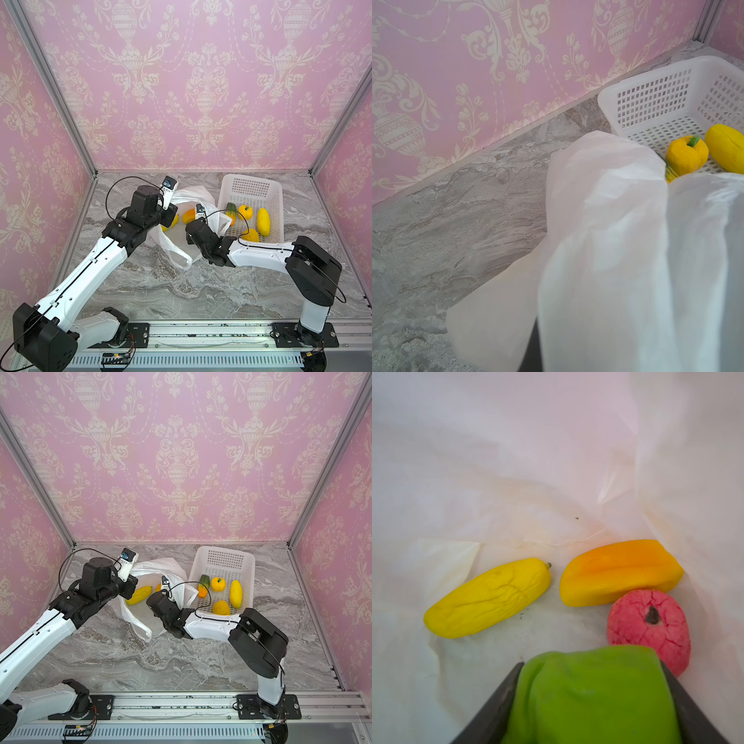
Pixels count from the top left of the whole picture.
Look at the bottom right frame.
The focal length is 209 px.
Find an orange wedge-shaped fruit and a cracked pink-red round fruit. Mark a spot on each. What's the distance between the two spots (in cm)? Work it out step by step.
Orange wedge-shaped fruit: pixel (617, 571), depth: about 19.6 cm
Cracked pink-red round fruit: pixel (649, 626), depth: about 15.7 cm
Difference across the image: about 4.0 cm
Depth difference = 19.6 - 15.7 = 3.9 cm
Total distance = sqrt(difference across the image^2 + depth difference^2) = sqrt(4.0^2 + 3.9^2) = 5.6 cm
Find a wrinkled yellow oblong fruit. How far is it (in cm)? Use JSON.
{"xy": [489, 597], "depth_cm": 20.3}
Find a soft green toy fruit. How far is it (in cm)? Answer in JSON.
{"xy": [595, 687], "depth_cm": 7.0}
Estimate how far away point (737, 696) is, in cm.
17.1
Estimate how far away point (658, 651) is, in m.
0.148
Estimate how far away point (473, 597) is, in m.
0.201
